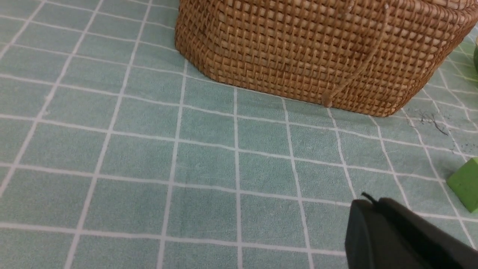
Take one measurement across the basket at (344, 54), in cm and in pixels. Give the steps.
Physical span ≈ 24.8 cm
Edge pixels: (186, 58), (444, 58)
Span in pixels = 444 − 186 = 258 px
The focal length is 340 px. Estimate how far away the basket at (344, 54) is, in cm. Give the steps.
Depth = focal length × physical span ÷ span in pixels = 340 × 24.8 ÷ 258 = 32.7 cm
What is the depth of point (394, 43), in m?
0.299
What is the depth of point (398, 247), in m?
0.088
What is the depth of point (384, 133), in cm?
36.6
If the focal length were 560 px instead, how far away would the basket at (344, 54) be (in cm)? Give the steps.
Depth = focal length × physical span ÷ span in pixels = 560 × 24.8 ÷ 258 = 53.8 cm
